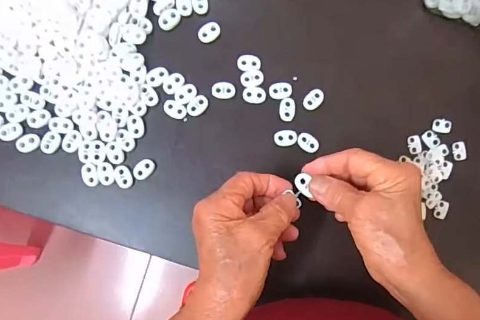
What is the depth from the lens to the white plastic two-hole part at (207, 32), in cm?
37.7
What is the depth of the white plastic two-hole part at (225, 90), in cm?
38.0
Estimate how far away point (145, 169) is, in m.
0.379
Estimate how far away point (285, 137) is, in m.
0.386
